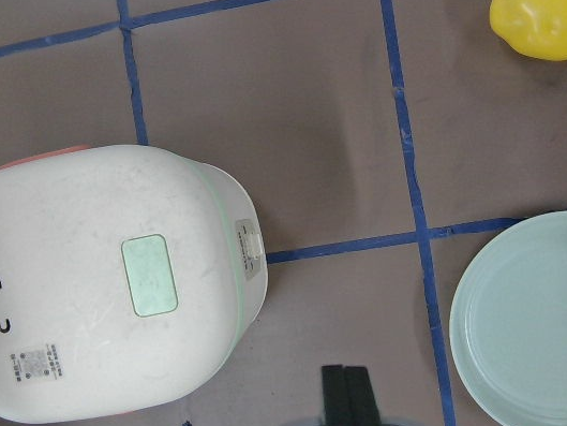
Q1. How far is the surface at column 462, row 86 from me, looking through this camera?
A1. 44.0 centimeters

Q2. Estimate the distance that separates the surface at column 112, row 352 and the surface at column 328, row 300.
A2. 22.2 centimeters

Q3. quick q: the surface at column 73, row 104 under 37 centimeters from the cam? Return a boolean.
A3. false

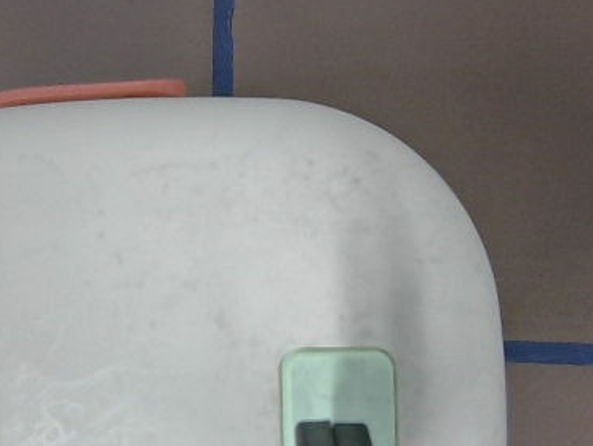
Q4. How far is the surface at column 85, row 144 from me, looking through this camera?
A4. 17.6 centimeters

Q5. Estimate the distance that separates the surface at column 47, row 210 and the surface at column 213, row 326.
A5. 4.8 centimeters

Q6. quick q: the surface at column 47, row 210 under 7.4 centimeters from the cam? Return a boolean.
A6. false

